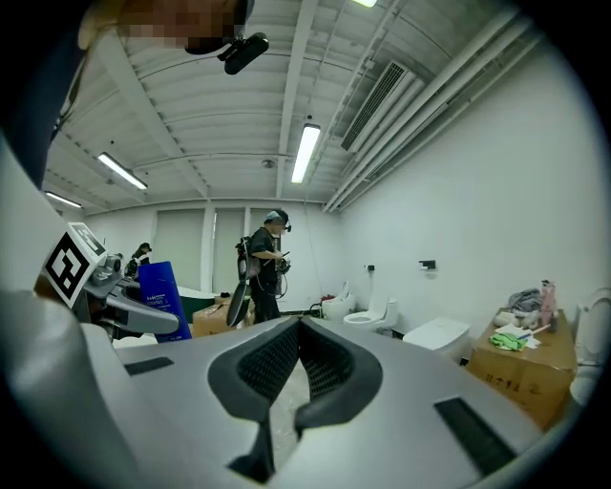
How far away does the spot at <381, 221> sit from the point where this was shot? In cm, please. 213.3 centimeters, roughly.
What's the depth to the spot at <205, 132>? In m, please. 1.403 meters.
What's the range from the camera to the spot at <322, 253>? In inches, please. About 132.9 inches from the camera.
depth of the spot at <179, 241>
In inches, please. It's about 112.4 inches away.
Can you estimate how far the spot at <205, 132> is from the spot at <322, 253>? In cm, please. Straight line: 313.2 centimeters.
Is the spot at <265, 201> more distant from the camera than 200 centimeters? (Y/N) Y
